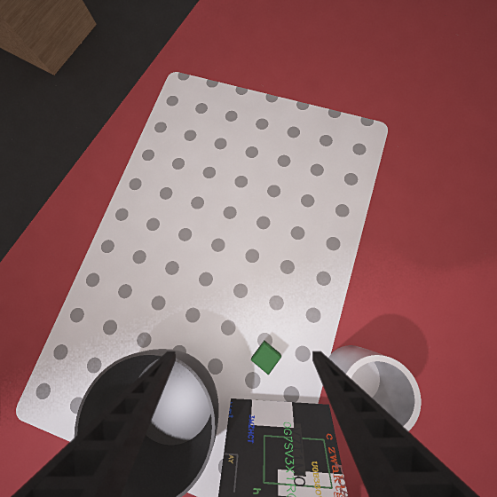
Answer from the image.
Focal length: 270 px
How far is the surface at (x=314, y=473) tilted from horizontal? 51 degrees
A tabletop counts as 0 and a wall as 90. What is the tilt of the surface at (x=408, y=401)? 90 degrees
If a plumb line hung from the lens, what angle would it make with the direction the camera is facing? 13 degrees
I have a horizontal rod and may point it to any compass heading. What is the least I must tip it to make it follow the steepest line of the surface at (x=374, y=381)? 0 degrees
